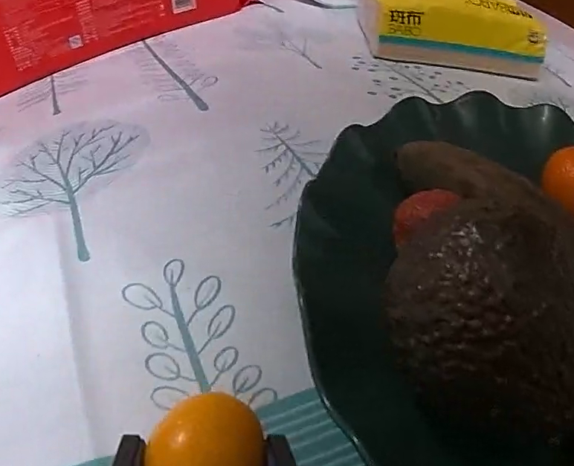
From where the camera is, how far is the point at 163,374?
0.459 feet

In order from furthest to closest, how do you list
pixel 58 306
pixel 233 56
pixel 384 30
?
pixel 233 56 → pixel 384 30 → pixel 58 306

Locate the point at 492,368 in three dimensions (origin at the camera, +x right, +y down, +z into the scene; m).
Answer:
(0.047, 0.027, 0.092)

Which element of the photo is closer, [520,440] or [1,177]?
[520,440]

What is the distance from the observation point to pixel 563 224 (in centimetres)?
13.7

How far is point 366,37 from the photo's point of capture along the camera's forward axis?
13.30 inches

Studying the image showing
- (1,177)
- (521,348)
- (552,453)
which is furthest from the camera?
(1,177)

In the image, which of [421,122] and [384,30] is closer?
[421,122]

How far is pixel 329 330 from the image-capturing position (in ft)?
0.403

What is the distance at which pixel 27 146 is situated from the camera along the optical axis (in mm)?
250

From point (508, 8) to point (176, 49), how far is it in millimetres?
259

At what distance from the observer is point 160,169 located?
22.0 centimetres

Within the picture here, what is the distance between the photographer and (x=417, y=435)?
10.6 cm

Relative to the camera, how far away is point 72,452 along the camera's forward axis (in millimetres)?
118

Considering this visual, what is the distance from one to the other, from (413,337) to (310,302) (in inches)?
1.34

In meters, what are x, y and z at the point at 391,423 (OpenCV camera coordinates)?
(0.028, 0.046, 0.106)

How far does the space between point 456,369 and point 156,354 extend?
0.098 metres

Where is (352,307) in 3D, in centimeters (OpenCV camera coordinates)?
(2.0, 2.1, 13.3)

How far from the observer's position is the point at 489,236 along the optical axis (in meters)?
0.105

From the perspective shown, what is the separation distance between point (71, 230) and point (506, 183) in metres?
0.183

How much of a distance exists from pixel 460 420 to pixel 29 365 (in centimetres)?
14.4

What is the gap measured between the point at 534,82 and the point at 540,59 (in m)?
0.022

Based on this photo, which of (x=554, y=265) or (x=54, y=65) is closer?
(x=554, y=265)
